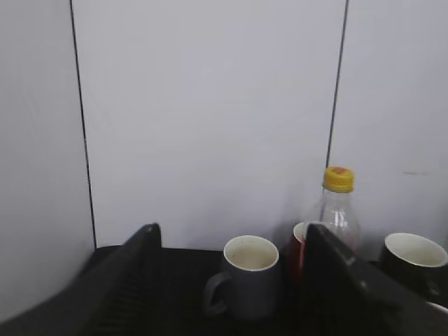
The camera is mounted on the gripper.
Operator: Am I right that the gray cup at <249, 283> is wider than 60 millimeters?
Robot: yes
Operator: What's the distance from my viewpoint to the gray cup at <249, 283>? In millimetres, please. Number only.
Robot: 433
